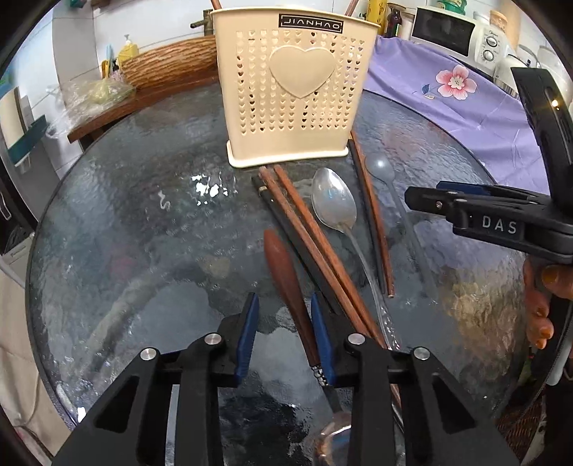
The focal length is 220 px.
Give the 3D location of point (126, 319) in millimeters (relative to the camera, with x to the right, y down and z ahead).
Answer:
(-111, 54, 116)

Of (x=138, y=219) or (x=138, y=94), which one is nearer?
(x=138, y=219)

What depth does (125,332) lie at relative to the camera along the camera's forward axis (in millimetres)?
111

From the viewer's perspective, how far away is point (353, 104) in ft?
0.59

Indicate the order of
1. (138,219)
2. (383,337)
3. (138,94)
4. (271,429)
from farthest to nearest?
1. (138,94)
2. (138,219)
3. (383,337)
4. (271,429)

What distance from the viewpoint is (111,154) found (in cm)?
24.5

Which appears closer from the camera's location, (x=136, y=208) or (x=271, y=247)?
(x=271, y=247)

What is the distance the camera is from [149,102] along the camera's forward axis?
0.46m

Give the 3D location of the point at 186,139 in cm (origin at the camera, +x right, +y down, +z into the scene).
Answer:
(-13.4, -13.7, 25.3)

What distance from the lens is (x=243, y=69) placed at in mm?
130

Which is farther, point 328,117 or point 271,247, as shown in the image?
point 328,117

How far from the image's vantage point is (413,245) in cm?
16.5

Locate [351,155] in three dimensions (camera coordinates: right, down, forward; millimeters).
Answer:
(76, -100, 235)

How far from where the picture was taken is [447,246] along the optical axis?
0.17 meters

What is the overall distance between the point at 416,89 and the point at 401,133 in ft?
1.70

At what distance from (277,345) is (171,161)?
0.23 meters

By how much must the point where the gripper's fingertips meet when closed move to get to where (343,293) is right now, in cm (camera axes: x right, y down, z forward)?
(3.6, -0.2, 0.0)

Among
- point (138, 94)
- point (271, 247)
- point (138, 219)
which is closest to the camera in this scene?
point (271, 247)

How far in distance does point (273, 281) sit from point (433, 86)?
2.901 feet

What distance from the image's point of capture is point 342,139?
0.705 ft

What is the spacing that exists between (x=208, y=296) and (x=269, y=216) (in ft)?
0.26

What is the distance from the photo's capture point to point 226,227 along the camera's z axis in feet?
0.55

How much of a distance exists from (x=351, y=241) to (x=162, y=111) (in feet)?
1.43

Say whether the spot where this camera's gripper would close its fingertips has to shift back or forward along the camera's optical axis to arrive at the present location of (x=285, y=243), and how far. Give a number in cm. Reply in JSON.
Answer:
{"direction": "forward", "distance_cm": 2.9}

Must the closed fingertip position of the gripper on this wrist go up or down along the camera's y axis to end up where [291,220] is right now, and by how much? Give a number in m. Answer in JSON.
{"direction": "up", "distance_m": 0.050}

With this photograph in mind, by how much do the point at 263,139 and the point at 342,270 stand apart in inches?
5.54

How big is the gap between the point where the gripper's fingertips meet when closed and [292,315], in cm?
1.1
